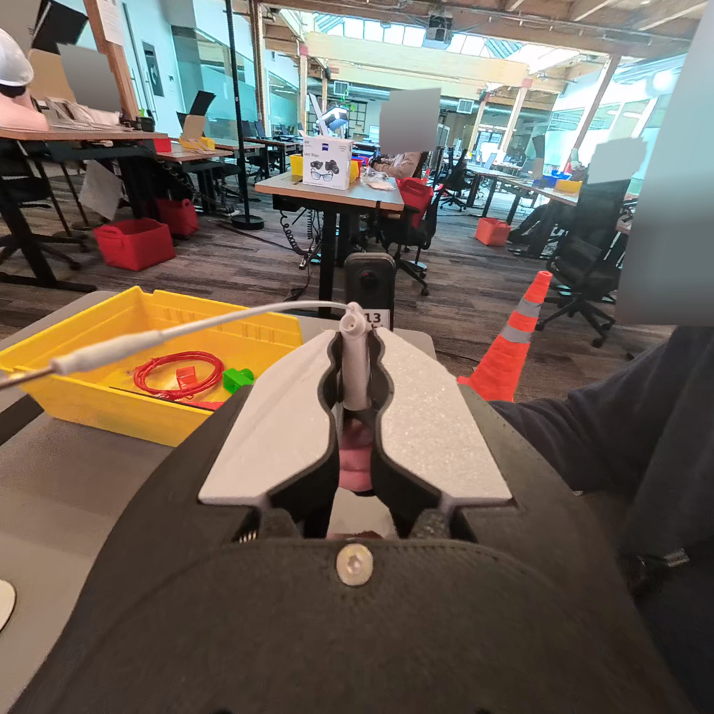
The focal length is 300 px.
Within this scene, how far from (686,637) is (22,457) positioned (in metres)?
0.634

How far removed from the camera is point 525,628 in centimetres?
4.2

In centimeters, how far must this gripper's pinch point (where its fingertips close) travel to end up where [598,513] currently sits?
35.8

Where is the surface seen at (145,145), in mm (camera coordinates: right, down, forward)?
(-1564, -1562, 2217)

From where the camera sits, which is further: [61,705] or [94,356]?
[94,356]

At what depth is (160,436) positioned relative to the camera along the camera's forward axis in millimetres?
367

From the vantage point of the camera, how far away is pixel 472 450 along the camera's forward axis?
0.072 metres

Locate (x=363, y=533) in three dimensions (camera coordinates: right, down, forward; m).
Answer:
(0.007, 0.188, 0.320)

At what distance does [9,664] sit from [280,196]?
1.723 meters

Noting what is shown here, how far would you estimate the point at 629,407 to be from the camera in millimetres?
331

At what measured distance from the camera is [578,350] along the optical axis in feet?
6.885

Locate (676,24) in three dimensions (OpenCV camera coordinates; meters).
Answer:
(4.637, -4.820, 4.340)

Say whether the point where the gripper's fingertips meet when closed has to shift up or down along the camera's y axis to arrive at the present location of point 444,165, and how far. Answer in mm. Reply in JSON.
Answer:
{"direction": "up", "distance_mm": 3067}

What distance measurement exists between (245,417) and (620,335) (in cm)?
307.9

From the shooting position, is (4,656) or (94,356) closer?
(94,356)

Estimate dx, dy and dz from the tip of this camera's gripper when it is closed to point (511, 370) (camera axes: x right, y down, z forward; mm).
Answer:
(672, 71, 1161)

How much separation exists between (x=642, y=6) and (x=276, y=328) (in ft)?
24.675

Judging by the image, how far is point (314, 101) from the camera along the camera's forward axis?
2541 millimetres

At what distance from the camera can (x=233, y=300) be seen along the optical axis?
2.130m

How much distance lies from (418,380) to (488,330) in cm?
230.9

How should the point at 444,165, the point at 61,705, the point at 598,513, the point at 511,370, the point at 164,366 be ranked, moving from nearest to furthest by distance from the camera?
the point at 61,705 → the point at 598,513 → the point at 164,366 → the point at 511,370 → the point at 444,165

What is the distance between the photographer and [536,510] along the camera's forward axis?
0.060 meters

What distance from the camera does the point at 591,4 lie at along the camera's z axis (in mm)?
4312

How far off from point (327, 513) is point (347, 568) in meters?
0.312

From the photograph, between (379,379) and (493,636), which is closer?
(493,636)

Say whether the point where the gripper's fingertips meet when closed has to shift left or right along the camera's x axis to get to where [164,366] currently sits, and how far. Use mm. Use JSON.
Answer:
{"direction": "left", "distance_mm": 318}

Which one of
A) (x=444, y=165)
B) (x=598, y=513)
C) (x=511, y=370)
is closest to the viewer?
(x=598, y=513)
